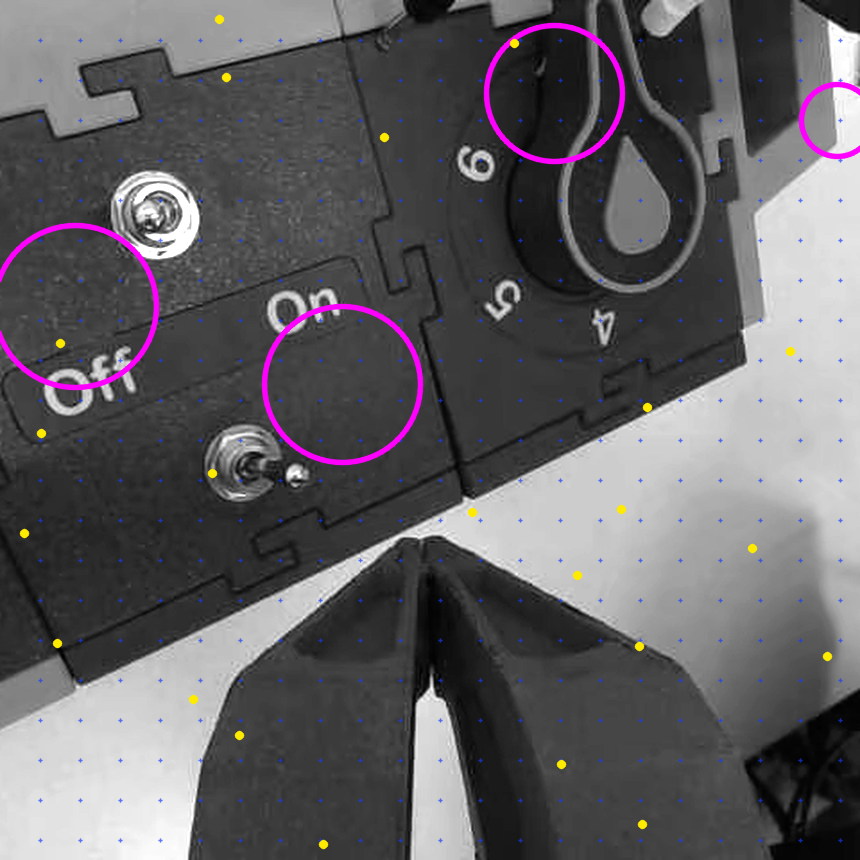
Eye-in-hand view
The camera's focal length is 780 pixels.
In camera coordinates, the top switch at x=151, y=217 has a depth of 6 inches.
